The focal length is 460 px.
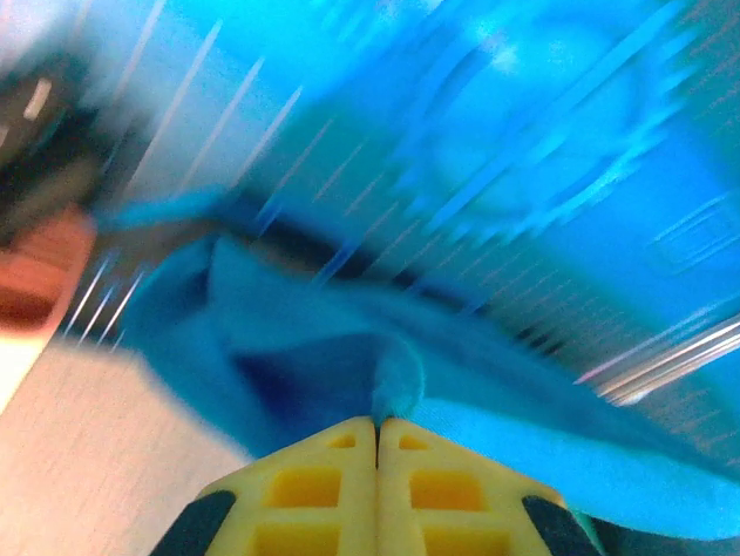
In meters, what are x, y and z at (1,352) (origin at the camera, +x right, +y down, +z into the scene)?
(-0.251, 0.051, 0.308)

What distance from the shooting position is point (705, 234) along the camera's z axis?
595mm

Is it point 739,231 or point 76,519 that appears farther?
point 739,231

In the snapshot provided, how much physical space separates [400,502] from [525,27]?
1.312 feet

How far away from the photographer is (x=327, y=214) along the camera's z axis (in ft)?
1.55

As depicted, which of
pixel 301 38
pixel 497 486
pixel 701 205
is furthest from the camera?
pixel 701 205

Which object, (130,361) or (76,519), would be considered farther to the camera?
(130,361)

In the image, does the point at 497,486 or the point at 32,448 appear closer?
the point at 497,486

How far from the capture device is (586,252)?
587mm

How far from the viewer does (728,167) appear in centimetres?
51.3

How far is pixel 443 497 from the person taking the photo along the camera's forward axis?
0.07 metres

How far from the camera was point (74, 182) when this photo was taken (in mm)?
288

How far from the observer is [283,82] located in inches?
14.37

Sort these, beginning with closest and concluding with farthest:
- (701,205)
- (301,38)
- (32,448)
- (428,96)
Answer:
1. (301,38)
2. (428,96)
3. (32,448)
4. (701,205)

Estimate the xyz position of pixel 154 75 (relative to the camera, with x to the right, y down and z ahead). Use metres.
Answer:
(-0.164, -0.154, 0.343)

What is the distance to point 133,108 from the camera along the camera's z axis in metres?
0.36

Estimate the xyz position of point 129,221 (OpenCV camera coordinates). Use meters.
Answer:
(-0.231, -0.055, 0.437)

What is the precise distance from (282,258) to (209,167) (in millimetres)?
135

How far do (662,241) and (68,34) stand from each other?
0.67 metres

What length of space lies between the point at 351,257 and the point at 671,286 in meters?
0.50

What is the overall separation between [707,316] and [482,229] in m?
0.51

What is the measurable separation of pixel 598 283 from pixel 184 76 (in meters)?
0.57

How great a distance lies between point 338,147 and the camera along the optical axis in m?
0.42
